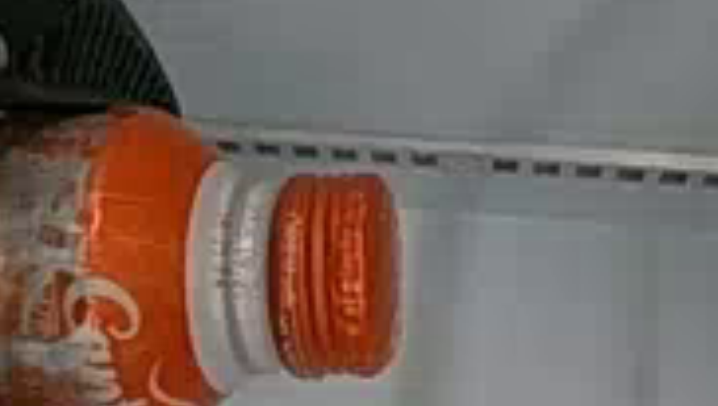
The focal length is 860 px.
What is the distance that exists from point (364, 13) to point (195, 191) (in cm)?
11.4

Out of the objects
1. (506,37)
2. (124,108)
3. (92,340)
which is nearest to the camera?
(92,340)

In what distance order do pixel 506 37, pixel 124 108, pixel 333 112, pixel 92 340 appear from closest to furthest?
pixel 92 340
pixel 124 108
pixel 506 37
pixel 333 112

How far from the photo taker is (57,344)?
131 mm

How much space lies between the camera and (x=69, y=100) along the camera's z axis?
0.146m

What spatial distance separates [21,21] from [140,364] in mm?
55

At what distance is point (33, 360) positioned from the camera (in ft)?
0.433

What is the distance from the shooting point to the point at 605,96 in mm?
252

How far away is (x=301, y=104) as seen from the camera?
290 mm

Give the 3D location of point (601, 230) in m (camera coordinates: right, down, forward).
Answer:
(0.091, 0.010, 0.313)

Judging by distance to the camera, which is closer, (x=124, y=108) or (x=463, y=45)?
(x=124, y=108)

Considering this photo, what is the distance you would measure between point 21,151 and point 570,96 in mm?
165

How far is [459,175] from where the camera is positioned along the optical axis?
1.001 ft

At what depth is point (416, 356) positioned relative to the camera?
1.009 ft

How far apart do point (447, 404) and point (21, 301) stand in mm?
194

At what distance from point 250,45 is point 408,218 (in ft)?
0.321

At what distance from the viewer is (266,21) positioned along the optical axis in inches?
9.95

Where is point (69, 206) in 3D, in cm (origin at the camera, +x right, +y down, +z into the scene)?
(-4.3, 0.1, 13.4)

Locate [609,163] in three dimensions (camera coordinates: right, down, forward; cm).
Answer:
(8.3, -1.3, 28.0)

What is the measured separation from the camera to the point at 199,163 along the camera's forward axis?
0.481 feet

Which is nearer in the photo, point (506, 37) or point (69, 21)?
point (69, 21)

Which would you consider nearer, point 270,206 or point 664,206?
point 270,206
